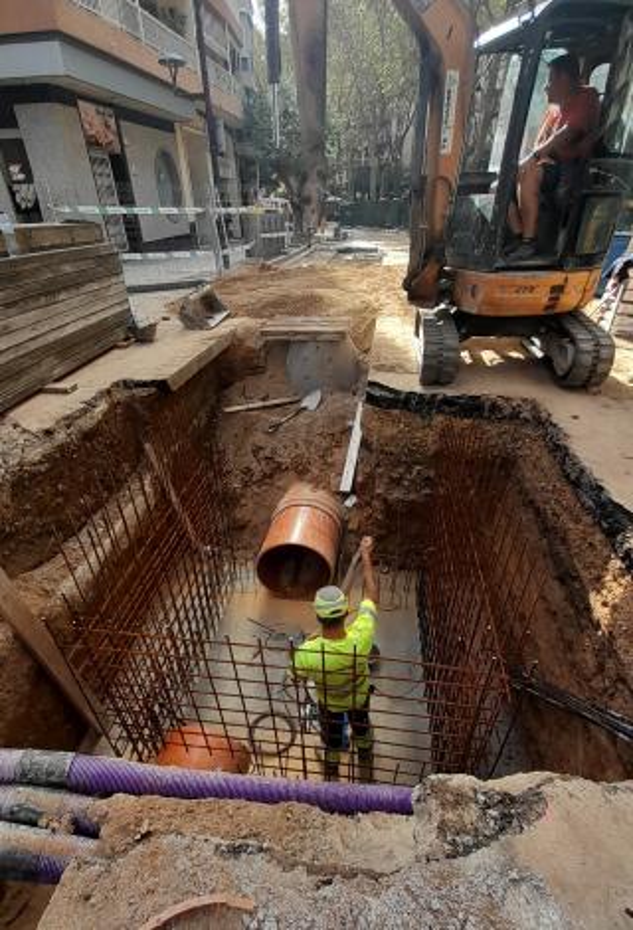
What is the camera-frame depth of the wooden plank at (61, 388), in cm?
498.4
